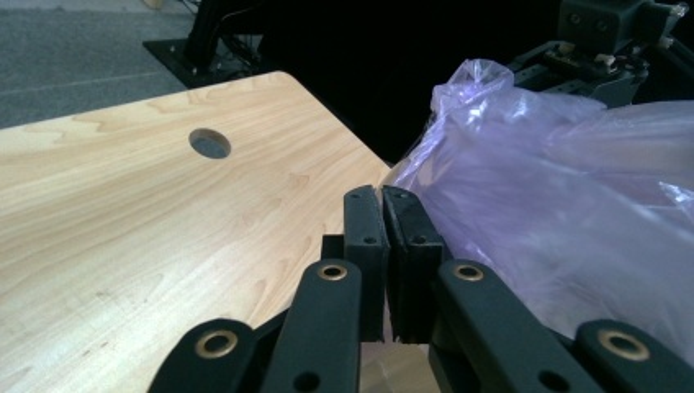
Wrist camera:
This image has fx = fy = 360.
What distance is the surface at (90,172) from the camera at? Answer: 321 mm.
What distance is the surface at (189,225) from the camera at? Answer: 341 mm.
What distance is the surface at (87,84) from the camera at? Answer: 1188 mm.
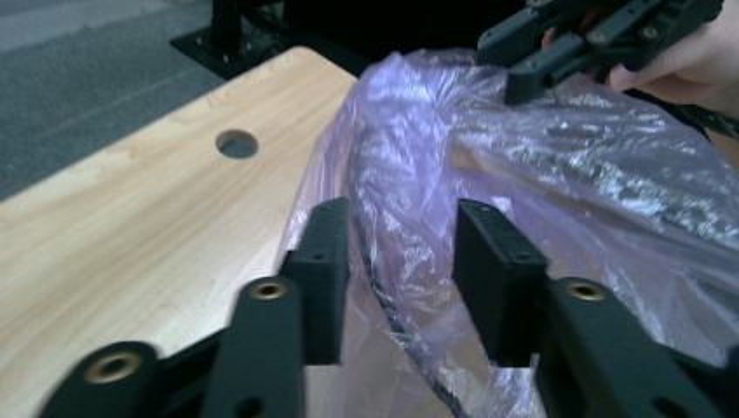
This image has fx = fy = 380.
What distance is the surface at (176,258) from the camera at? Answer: 349 mm.
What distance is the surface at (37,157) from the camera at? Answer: 1052 mm.
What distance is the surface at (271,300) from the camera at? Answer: 66 mm.
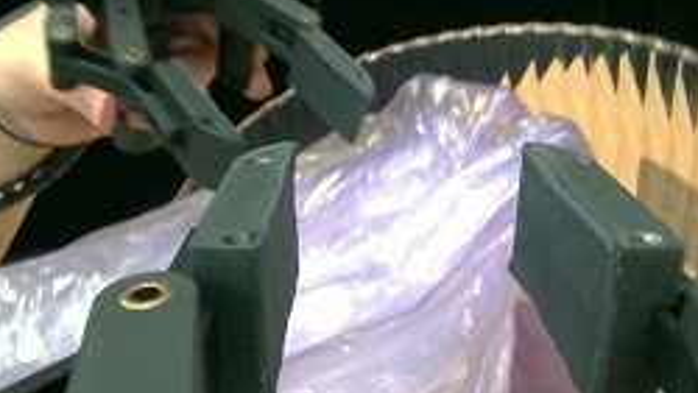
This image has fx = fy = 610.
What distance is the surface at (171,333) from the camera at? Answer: 64 mm.
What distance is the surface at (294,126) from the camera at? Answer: 282 mm.
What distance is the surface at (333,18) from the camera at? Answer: 1268 mm.
